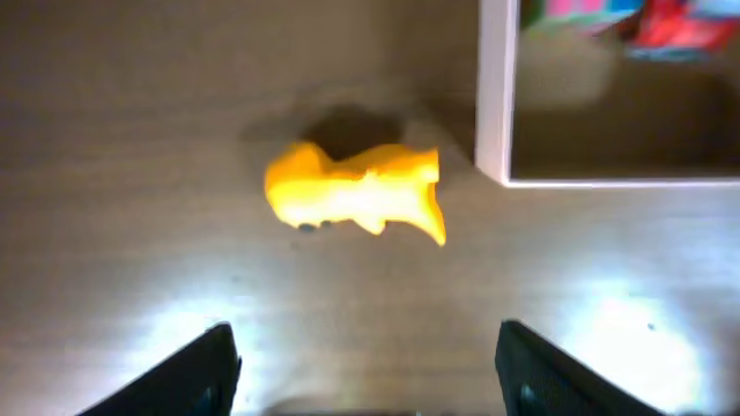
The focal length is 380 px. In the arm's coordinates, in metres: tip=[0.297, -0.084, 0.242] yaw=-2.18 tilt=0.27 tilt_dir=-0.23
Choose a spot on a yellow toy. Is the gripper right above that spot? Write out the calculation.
Yellow toy: pixel (371, 188)
Where the gripper would land: (397, 202)
Error right in the picture ≈ -0.020 m
Error up in the picture ≈ 0.011 m
Picture right, in the arm's axes = (cos(yaw), sin(yaw)) = (cos(-2.18), sin(-2.18)) = (-0.572, -0.820)
Picture up, in the arm's axes = (-sin(yaw), cos(yaw)) = (0.820, -0.572)
Move = error right * picture right + error up * picture up = -0.020 * (-0.572, -0.820) + 0.011 * (0.820, -0.572) = (0.020, 0.010) m
New position = tip + move = (0.297, -0.084) + (0.020, 0.010) = (0.317, -0.074) m
Distance to move = sqrt(0.020^2 + 0.010^2) = 0.022 m
Lined up (within 0.02 m)? 0.022 >= 0.02, so no
